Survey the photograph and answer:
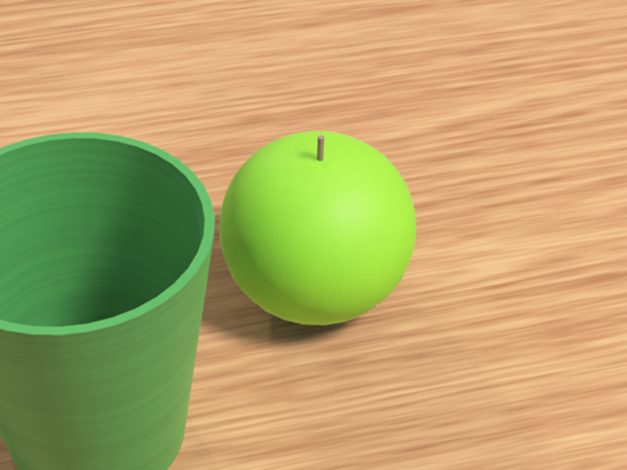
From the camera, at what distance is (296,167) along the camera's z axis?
46.3 cm

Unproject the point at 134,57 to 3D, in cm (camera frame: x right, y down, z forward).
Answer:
(-8.5, -8.4, 61.9)

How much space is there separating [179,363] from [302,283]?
0.225 feet

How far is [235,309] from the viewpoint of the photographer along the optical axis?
503 millimetres

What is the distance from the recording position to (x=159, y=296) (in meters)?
0.371

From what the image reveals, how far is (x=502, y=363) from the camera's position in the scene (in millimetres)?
487

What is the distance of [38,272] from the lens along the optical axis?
1.462 feet

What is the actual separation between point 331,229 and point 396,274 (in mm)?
36

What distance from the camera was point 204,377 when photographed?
478mm

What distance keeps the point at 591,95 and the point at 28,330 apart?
334mm

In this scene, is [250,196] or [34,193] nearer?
[34,193]

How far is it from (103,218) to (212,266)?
0.288 ft

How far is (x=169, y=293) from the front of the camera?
0.372 m

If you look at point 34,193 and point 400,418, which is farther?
point 400,418

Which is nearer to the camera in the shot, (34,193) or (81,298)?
(34,193)

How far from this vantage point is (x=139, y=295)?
0.454 m

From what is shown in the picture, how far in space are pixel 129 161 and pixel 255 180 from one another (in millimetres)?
58

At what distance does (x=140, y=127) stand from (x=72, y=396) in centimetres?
21.9

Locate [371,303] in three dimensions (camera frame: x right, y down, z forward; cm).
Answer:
(2.1, 2.5, 47.4)

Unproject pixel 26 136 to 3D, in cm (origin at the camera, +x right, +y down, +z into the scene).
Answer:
(-12.6, -4.3, 57.5)

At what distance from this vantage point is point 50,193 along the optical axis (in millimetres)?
430
